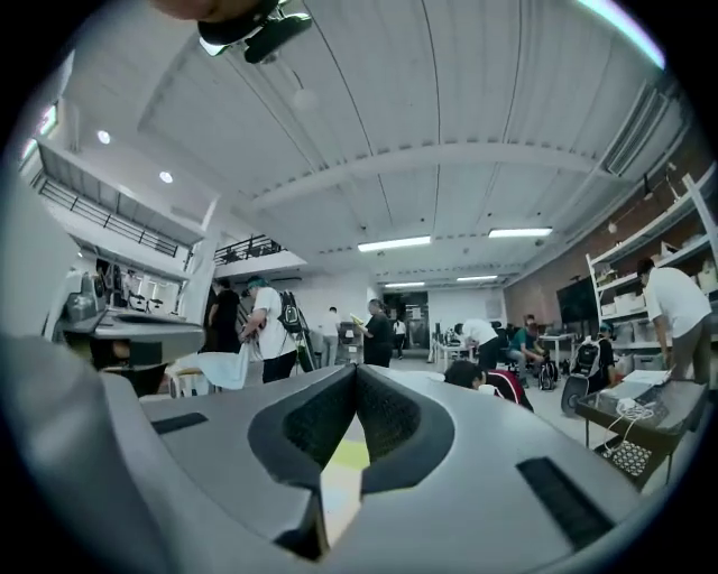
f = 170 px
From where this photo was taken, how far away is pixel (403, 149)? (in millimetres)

About 1500 millimetres.

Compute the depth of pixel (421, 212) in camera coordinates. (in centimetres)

247.3 centimetres, roughly.

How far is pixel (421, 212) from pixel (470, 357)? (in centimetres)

The distance is about 282.2 centimetres.

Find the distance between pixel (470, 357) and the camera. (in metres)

2.774 metres or so.

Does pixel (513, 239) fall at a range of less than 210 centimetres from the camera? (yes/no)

No.

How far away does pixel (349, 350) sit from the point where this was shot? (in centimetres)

Somewhere near 403.1 centimetres.

